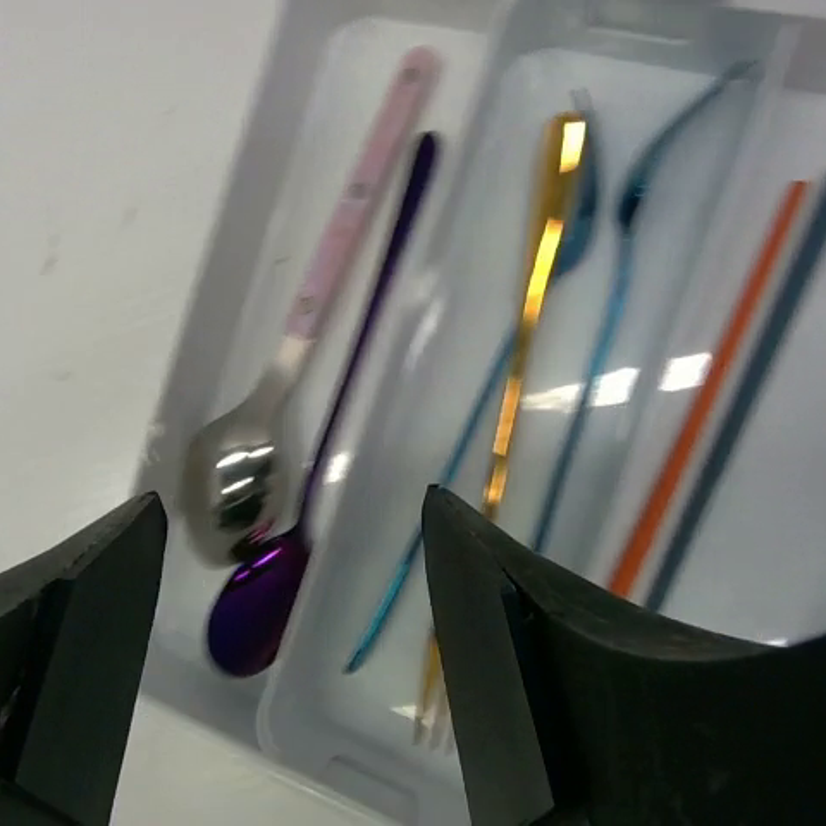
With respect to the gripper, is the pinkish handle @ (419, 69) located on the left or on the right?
Going by the photo, right.

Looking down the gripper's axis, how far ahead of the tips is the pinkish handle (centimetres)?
16.8 cm forward.

